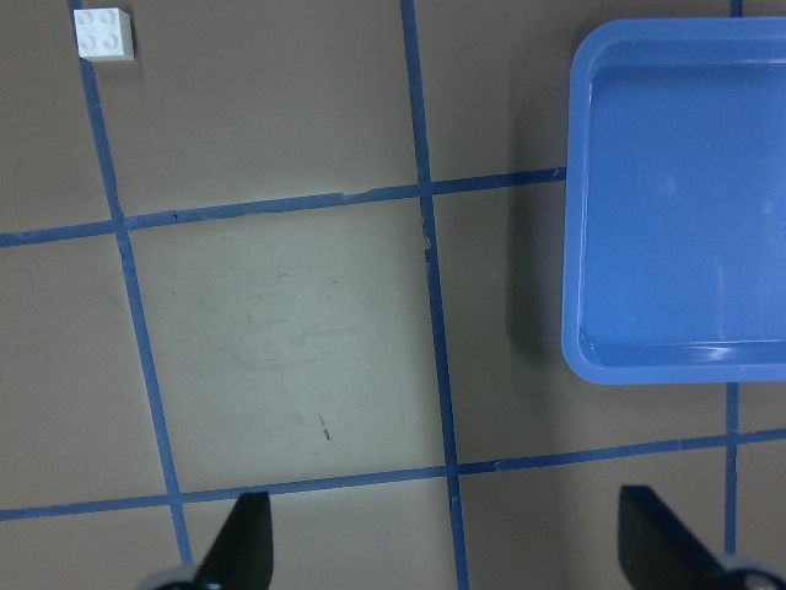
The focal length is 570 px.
Would you agree or disagree that, from the camera's view, the small white studded plastic brick @ (102, 27) is not on the gripper's right? agree
Which way, left or right, should you tell someone standing behind the camera and facing the same way to turn so the small white studded plastic brick @ (102, 27) is straight ahead? left
